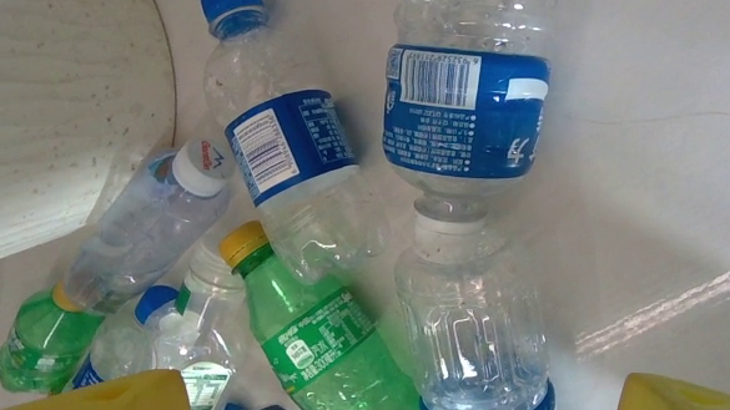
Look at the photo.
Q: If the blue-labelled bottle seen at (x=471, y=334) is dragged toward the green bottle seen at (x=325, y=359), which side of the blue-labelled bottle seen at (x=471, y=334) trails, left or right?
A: right
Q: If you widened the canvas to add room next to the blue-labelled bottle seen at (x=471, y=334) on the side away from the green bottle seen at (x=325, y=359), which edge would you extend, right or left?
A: right
